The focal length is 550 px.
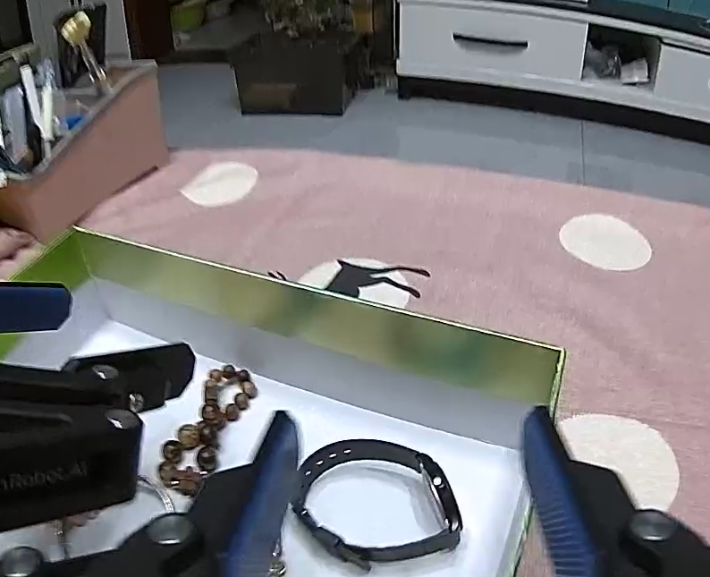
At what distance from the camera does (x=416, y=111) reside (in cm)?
171.0

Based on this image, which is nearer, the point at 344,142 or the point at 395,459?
the point at 395,459

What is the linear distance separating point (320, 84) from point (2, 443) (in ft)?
5.637

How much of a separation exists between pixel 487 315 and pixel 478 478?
0.117 meters

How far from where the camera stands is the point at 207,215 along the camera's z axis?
0.437 meters

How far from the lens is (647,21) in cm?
135.1

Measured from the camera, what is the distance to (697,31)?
1313 millimetres

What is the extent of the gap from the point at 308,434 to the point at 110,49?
278.5 cm

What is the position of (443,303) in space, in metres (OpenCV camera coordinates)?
(0.055, 0.009, 0.340)

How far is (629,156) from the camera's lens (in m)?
1.450

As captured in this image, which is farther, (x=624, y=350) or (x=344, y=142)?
(x=344, y=142)

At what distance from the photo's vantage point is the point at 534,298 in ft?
1.107

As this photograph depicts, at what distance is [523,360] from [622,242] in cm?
22.5

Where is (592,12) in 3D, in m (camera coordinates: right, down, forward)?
(0.694, -0.835, 1.392)

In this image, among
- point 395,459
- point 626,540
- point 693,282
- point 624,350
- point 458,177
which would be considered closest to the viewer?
point 626,540

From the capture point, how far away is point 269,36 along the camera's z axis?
1.766 metres

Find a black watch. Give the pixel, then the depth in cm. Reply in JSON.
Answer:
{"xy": [378, 507], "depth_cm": 23.2}

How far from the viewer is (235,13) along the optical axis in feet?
10.522
